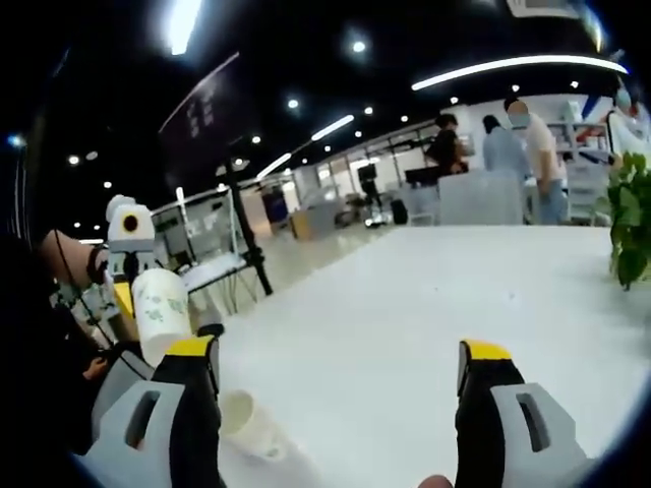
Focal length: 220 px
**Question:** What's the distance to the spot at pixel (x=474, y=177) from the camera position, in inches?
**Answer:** 35.4

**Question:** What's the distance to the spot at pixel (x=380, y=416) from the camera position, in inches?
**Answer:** 8.9

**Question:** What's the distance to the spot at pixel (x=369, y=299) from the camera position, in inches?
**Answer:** 22.0

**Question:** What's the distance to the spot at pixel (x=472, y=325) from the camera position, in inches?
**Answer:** 13.3

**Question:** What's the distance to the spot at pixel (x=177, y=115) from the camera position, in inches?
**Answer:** 23.0

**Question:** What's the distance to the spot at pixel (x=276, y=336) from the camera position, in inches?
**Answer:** 19.3

